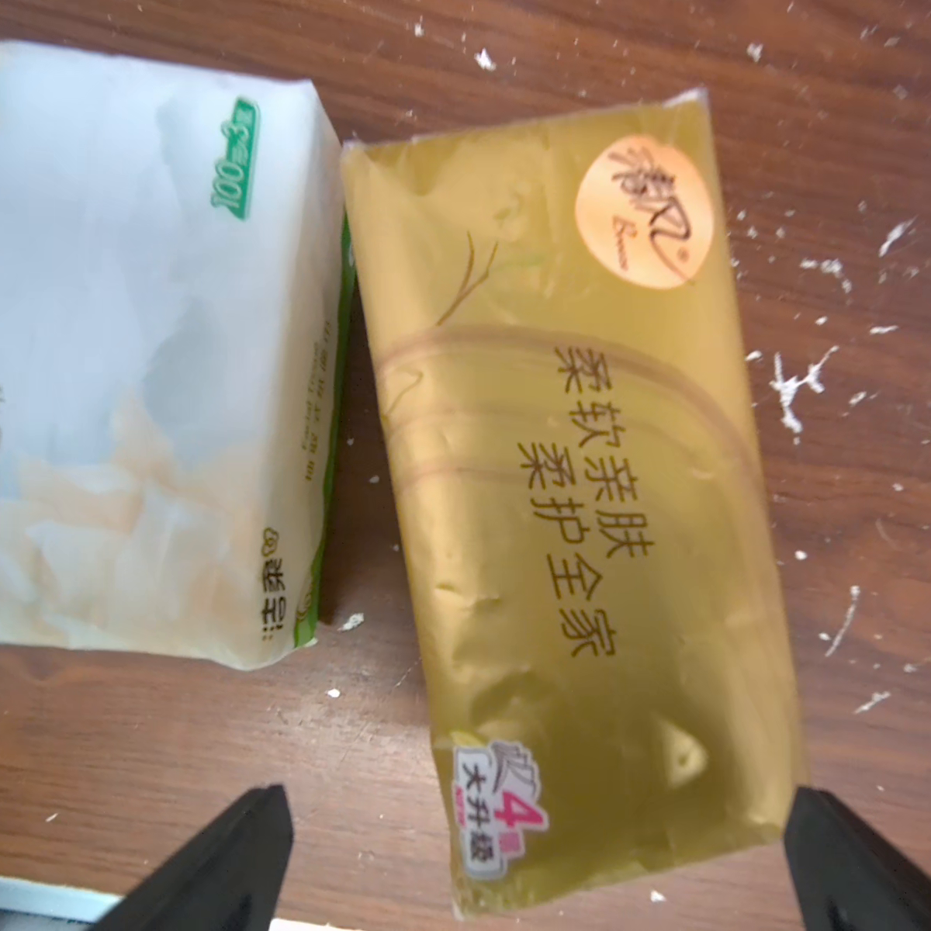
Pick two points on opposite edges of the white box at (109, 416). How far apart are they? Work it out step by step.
True size ≈ 12.7 cm
Edges: (83, 649), (150, 61)
Apparent size = √((150 - 83)² + (649 - 61)²) = 592 px
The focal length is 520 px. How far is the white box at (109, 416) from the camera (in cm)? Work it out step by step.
Depth = focal length × true size / apparent size = 520 × 12.7 / 592 = 11.2 cm
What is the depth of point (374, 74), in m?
0.177
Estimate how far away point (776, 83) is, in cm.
18.8
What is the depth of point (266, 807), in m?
0.087
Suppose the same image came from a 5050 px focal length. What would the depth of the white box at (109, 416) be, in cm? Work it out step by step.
Depth = focal length × true size / apparent size = 5050 × 12.7 / 592 = 108.3 cm
